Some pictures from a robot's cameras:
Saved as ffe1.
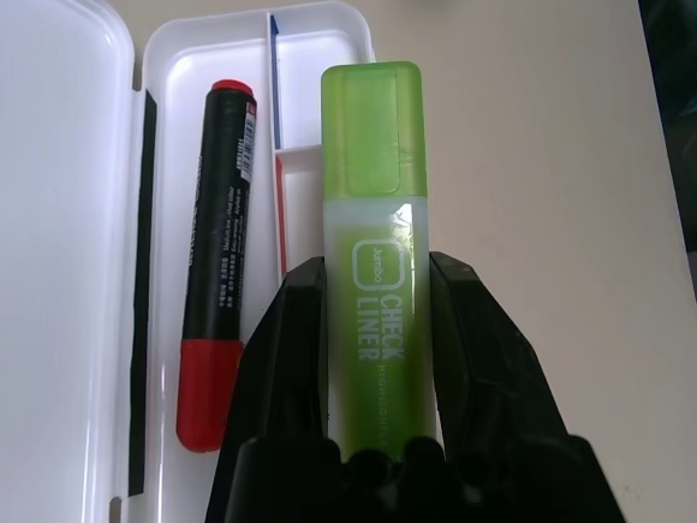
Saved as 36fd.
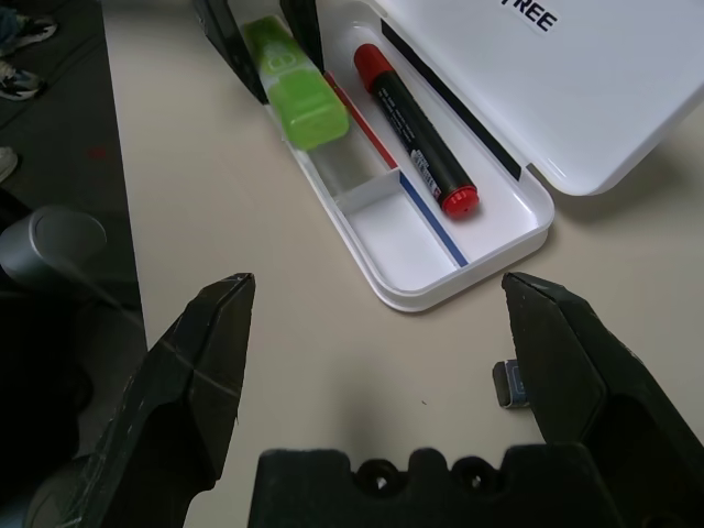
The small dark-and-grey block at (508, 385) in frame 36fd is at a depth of 6.1 inches.
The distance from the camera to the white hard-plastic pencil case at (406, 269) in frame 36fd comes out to 7.7 inches.
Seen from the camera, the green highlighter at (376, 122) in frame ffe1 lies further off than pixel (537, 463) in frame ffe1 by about 2.0 inches.
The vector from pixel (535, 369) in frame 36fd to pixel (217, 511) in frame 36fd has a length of 5.1 inches.
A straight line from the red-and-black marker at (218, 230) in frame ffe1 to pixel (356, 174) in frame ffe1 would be 2.4 inches long.
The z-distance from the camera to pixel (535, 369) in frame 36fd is 4.1 inches.
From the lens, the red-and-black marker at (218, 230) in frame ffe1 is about 6.0 inches away.
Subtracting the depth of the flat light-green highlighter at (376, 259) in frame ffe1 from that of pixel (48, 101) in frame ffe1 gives 1.5 inches.
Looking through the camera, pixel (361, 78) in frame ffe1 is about 4.4 inches away.
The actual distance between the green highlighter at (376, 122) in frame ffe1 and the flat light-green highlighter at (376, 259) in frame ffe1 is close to 1.3 inches.
